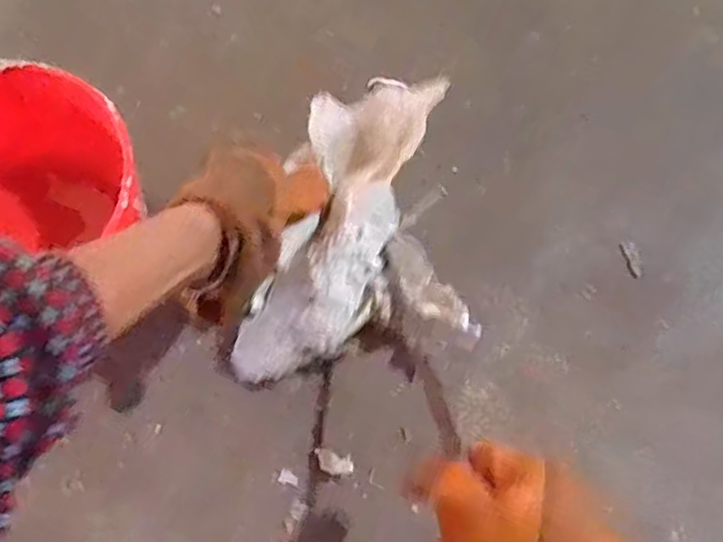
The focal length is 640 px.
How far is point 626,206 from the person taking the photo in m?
0.521

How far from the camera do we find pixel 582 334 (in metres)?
0.495

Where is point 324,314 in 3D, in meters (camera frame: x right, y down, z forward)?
(-0.025, 0.029, 0.431)

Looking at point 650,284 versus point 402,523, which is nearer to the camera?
point 402,523

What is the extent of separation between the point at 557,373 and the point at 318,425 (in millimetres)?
179

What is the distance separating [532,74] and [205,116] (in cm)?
27.7

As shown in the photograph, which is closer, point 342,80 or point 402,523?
point 402,523

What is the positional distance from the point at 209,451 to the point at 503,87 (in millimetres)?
370

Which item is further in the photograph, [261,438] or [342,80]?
[342,80]

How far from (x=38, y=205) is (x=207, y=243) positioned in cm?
25.3

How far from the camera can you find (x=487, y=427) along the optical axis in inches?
18.19

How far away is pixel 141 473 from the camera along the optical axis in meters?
0.439

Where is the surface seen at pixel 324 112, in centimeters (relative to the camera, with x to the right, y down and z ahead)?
(-2.7, -11.4, 46.0)

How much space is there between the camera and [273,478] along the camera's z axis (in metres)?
0.443

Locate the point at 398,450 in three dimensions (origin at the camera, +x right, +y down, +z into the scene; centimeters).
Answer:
(2.6, 12.5, 45.0)

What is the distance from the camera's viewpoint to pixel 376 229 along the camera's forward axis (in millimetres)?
433

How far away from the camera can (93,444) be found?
1.427 ft

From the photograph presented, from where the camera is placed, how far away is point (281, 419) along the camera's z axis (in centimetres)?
45.7

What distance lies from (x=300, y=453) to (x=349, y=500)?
0.046 metres

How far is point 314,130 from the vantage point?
462 mm

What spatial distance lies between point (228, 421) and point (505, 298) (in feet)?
0.740
